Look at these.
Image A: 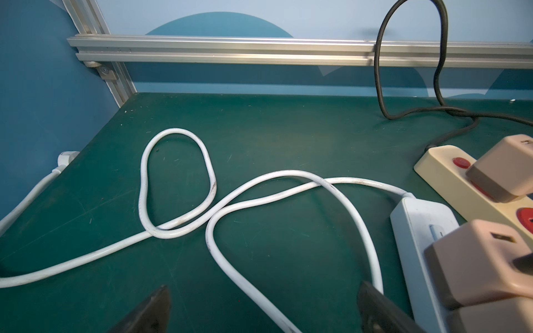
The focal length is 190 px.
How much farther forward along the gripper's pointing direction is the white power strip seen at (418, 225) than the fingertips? 0.065 m.
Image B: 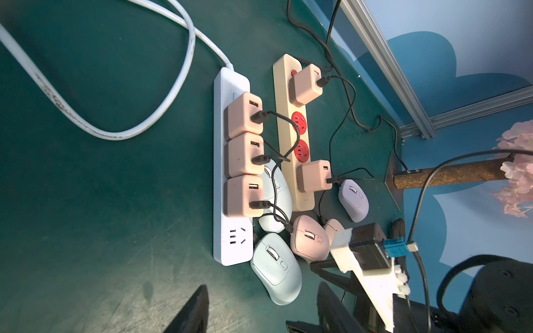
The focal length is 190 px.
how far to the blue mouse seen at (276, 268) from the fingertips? 0.161 m.
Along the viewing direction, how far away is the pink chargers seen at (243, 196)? 0.180 m.
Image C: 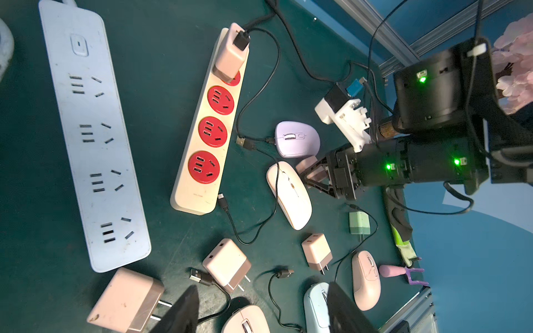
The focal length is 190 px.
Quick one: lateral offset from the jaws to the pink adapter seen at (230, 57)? 0.037 m left.
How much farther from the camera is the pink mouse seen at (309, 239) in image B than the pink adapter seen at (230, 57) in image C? 0.067 m.
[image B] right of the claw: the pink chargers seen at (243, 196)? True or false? False.
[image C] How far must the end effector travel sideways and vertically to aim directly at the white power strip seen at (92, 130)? 0.150 m left, 0.052 m up.
